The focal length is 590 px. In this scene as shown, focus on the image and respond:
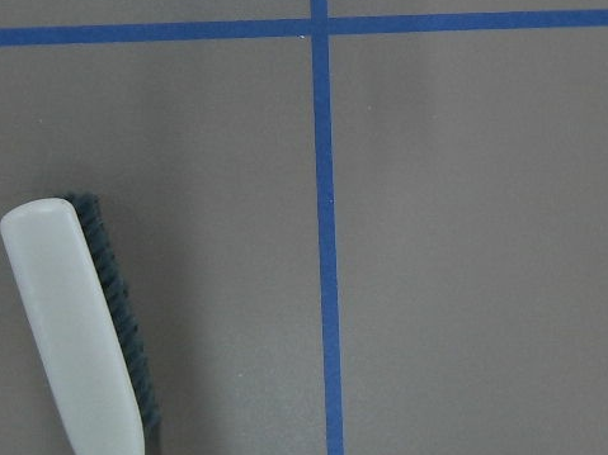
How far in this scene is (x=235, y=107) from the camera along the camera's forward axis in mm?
340

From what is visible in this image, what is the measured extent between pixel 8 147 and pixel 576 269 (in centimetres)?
34.4

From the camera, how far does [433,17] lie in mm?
341

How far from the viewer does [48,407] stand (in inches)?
13.77

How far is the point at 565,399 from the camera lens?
0.36m

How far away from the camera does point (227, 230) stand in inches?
13.63

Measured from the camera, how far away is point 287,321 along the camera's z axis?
35.2 centimetres

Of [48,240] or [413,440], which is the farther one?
[413,440]

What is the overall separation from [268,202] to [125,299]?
10.0 cm

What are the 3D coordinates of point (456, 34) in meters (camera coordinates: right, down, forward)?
(0.090, -0.114, 0.343)

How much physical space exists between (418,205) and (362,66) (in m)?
0.09

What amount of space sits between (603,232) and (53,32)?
345 millimetres

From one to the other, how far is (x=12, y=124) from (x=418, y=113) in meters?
0.24

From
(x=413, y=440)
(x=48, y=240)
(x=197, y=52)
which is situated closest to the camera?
(x=48, y=240)

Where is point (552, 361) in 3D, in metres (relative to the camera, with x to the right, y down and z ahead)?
(0.151, 0.081, 0.361)

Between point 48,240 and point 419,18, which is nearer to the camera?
point 48,240

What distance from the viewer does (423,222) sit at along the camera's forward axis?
13.81 inches

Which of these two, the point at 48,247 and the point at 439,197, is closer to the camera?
the point at 48,247

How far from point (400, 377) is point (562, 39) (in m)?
0.22

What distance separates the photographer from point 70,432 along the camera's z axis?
0.977 feet

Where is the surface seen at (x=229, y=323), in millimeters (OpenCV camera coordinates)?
(-44, 57, 351)

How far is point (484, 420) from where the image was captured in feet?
1.19

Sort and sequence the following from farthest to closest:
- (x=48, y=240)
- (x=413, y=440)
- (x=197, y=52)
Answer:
(x=413, y=440) > (x=197, y=52) > (x=48, y=240)
